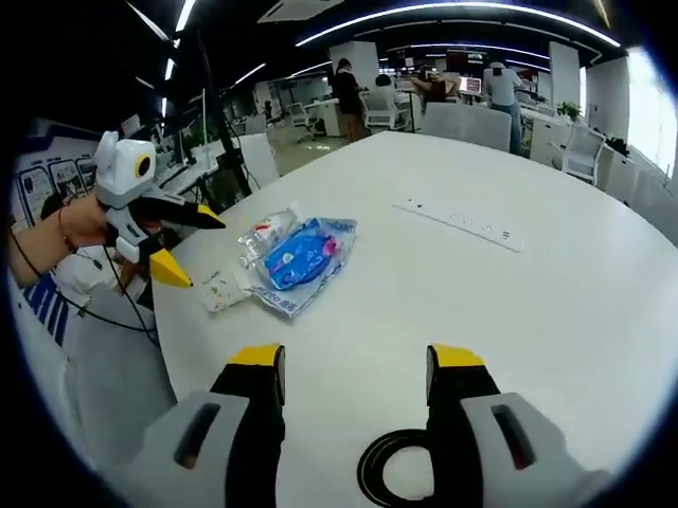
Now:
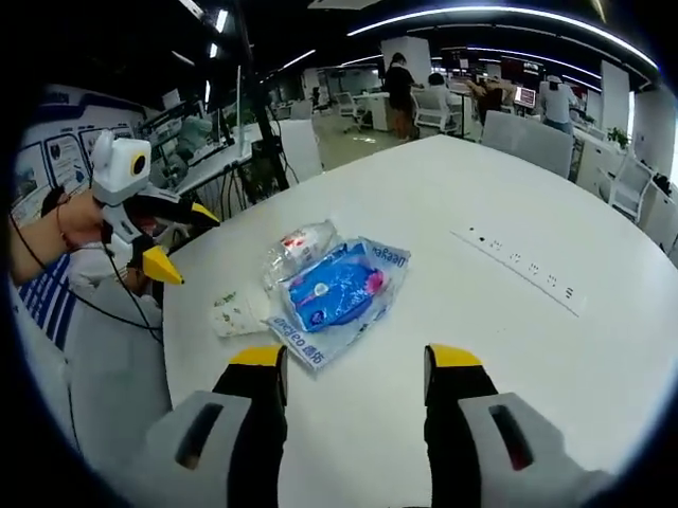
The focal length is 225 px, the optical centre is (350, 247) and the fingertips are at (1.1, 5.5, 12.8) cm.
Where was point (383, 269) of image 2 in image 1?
[335, 236]
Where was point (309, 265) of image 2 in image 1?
[277, 244]
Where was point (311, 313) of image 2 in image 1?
[283, 276]
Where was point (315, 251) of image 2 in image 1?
[280, 233]
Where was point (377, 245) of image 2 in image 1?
[329, 220]
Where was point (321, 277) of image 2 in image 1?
[287, 248]
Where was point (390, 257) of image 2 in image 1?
[340, 227]
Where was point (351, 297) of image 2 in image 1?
[312, 260]
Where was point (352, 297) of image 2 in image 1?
[313, 260]
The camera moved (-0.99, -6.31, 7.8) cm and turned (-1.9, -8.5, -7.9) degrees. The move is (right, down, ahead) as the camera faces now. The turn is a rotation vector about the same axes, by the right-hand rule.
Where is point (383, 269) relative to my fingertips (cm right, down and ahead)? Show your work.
Same point in image 1: (335, 236)
Lens distortion: small
Corrected for the turn = (335, 236) rotated by (1.9, 8.5, 7.9) degrees = (371, 229)
Disparity in y = 229 - 269 = -40 px
Pixels from centre = 229 - 247 = -18 px
Depth = (focal length × move down - pixels from centre × move ahead) / disparity = (225 × (-6.31) - (-18) × 7.8) / (-40) = (-1419.75 - (-140.4)) / (-40) = -1279.35 / (-40) = 32.0 cm
Right of the camera ≈ 4.7 cm
Down from the camera ≈ 3.3 cm
Offset = (right, down, depth) - fingertips = (4.7, 3.3, 32.0) - (1.1, 5.5, 12.8) = (3.6, -2.2, 19.2) cm
Between the fingers? no
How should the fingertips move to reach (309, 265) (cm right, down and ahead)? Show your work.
Same point in image 1: (277, 244)
Lens distortion: small
Corrected for the turn = (277, 244) rotated by (1.9, 8.5, 7.9) degrees = (314, 229)
Disparity in y = 229 - 265 = -36 px
Pixels from centre = 229 - 247 = -18 px
Depth = (focal length × move down - pixels from centre × move ahead) / disparity = (225 × (-6.31) - (-18) × 7.8) / (-36) = (-1419.75 - (-140.4)) / (-36) = -1279.35 / (-36) = 35.5 cm
Right of the camera = (x - centre x) × depth / focal length = (309 - 350) × 35.5 / 225 = -6.5 cm
Down from the camera = (y - centre y) × depth / focal length = (265 - 247) × 35.5 / 225 = 2.8 cm
Offset = (right, down, depth) - fingertips = (-6.5, 2.8, 35.5) - (1.1, 5.5, 12.8) = (-7.6, -2.7, 22.7) cm
Between the fingers? no
